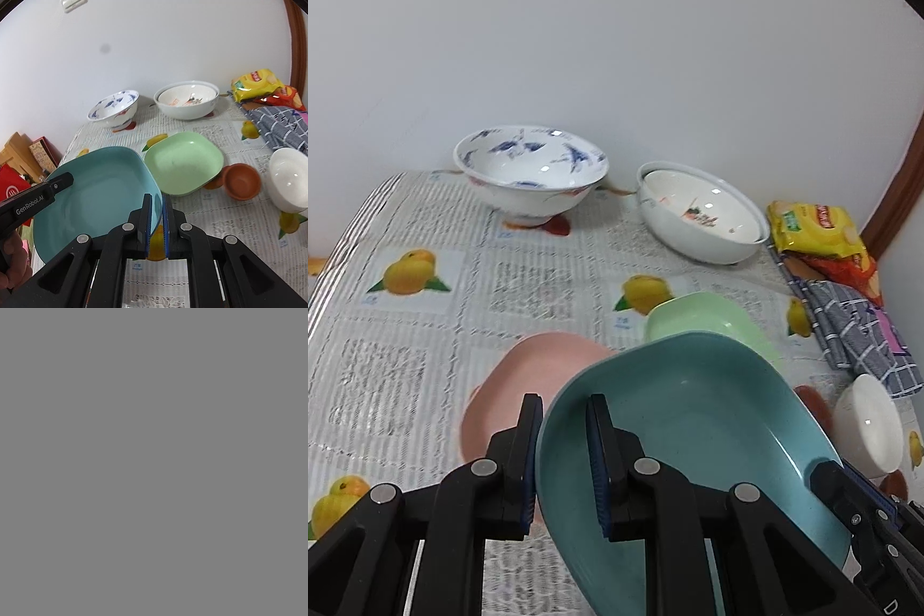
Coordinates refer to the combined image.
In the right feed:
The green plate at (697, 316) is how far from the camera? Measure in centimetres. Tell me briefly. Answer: The depth of the green plate at (697, 316) is 34.9 cm.
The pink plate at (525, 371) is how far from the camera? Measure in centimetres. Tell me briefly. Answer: The depth of the pink plate at (525, 371) is 24.6 cm.
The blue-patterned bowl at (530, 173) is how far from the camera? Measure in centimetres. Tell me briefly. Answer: The depth of the blue-patterned bowl at (530, 173) is 42.1 cm.
